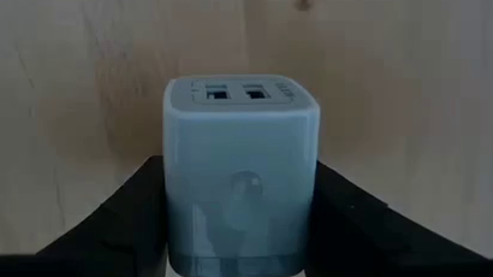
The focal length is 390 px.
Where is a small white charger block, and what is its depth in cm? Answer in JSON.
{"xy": [241, 118], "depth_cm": 7.3}
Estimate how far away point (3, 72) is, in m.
0.111
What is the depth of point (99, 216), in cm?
7.0
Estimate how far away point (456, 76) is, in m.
0.108
